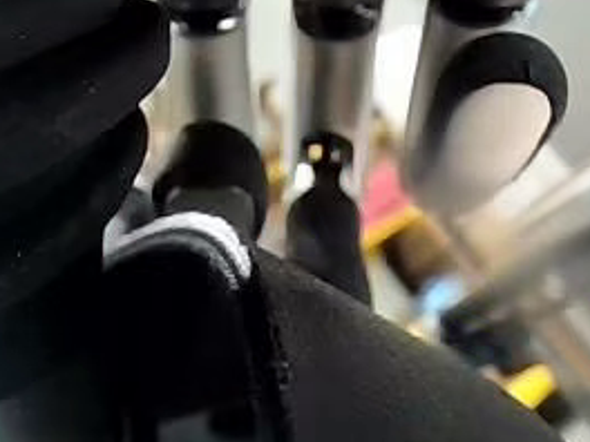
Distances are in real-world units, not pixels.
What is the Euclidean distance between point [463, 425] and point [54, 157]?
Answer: approximately 5.2 cm
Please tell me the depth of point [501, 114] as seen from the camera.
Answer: approximately 11.6 cm
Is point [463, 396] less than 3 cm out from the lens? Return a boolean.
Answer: false
